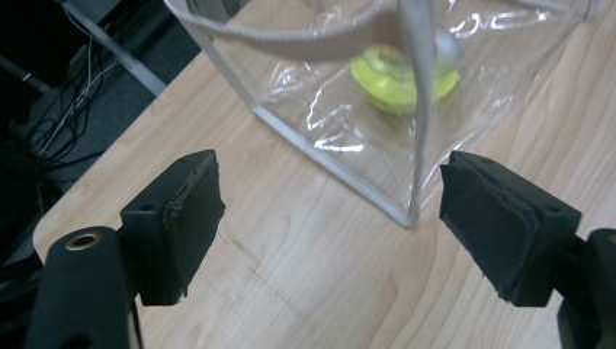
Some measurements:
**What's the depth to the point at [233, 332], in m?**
It's 0.253 m away.

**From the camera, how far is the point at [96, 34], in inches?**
51.3 in from the camera.

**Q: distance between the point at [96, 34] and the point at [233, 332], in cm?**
I get 151.2 cm.

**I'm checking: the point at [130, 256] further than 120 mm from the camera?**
no

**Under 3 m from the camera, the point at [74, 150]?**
yes

